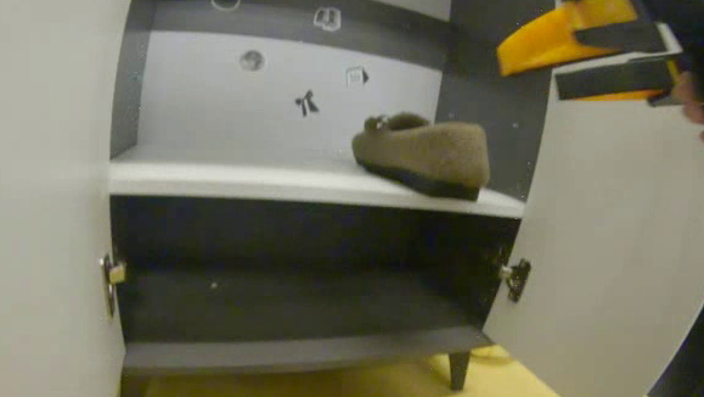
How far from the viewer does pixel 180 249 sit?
1.819 ft

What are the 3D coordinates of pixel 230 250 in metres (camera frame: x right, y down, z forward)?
(-0.191, 0.090, 0.584)

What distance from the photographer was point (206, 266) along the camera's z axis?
559 mm

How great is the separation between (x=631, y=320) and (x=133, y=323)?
553 millimetres

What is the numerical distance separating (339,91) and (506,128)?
0.259 metres

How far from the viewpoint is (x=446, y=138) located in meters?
0.365

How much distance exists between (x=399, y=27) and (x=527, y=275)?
0.477m

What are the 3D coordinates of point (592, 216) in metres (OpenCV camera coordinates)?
(0.270, 0.012, 0.374)

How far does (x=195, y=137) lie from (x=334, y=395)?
0.468 metres

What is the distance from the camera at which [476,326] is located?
50.3 cm

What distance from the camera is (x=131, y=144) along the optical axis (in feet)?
1.540

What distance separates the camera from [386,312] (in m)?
0.514

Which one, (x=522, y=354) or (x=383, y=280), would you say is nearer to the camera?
(x=522, y=354)

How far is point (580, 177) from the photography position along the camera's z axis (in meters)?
0.394

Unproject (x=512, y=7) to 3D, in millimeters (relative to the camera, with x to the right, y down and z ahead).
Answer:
(250, -334, 488)

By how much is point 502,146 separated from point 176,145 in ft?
1.533

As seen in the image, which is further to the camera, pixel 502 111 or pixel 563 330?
pixel 502 111

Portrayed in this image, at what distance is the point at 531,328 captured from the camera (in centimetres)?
42.2

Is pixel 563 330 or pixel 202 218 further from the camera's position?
pixel 202 218

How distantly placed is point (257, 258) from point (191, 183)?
316mm

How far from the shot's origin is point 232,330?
410 millimetres
